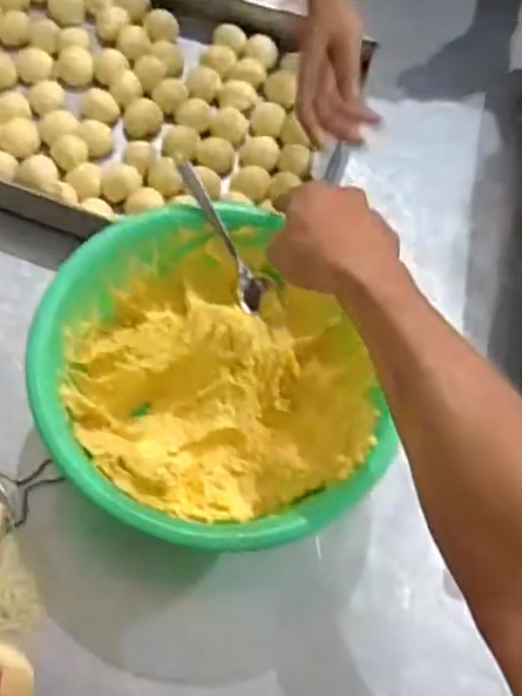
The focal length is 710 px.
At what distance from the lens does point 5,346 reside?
71.3 cm

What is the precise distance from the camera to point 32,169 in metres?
0.763

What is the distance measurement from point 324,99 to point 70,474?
44.8 centimetres

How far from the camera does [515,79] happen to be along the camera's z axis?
952 millimetres

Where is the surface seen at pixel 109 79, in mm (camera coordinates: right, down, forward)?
(-184, -315, 853)

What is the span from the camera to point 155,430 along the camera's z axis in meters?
0.653

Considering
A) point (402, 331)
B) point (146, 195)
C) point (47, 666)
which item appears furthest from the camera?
point (146, 195)

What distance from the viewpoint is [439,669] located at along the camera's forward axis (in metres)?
0.617

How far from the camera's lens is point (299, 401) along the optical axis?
0.681 metres

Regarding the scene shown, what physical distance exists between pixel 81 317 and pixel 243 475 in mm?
202

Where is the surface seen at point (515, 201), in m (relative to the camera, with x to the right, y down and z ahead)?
(0.286, -0.164, 0.887)

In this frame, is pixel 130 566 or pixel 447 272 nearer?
pixel 130 566

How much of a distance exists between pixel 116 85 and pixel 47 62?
0.093 m

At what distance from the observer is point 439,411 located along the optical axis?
423 millimetres

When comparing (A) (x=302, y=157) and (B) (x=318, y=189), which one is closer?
(B) (x=318, y=189)

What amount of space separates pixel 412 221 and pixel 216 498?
0.419 metres

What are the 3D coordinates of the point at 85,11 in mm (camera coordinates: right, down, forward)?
(-220, -406, 881)

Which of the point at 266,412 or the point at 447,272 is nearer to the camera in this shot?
the point at 266,412

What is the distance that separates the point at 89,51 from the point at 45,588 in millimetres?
621

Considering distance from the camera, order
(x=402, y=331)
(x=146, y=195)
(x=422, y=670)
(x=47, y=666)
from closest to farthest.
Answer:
(x=402, y=331)
(x=47, y=666)
(x=422, y=670)
(x=146, y=195)

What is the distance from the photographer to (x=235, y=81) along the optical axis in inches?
34.64

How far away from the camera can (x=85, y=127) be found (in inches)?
31.19

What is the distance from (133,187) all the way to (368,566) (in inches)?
18.25
